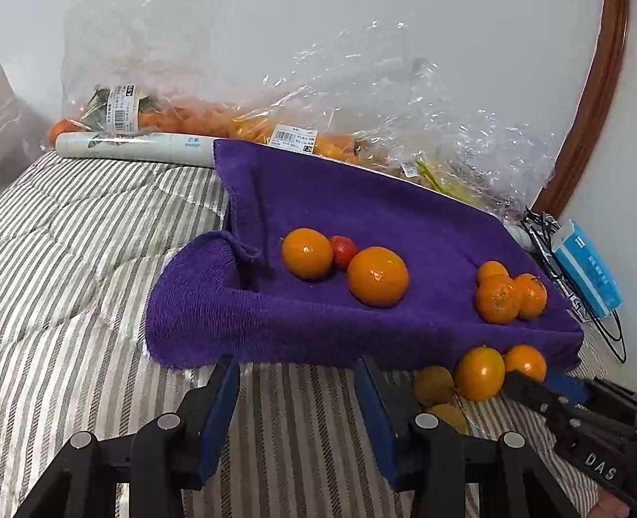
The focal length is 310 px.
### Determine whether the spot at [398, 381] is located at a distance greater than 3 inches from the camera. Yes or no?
yes

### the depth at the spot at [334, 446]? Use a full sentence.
The spot at [334, 446] appears at a camera distance of 5.0 inches.

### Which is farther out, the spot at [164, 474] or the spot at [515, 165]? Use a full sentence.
Of the two, the spot at [164, 474] and the spot at [515, 165], the farther is the spot at [515, 165].

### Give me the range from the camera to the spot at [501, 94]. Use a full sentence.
Along the camera's viewing axis, the spot at [501, 94] is 17.6 inches out.

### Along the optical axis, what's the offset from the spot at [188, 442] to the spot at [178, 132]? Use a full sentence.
The additional distance from the camera to the spot at [178, 132], beyond the spot at [188, 442], is 9.6 inches.

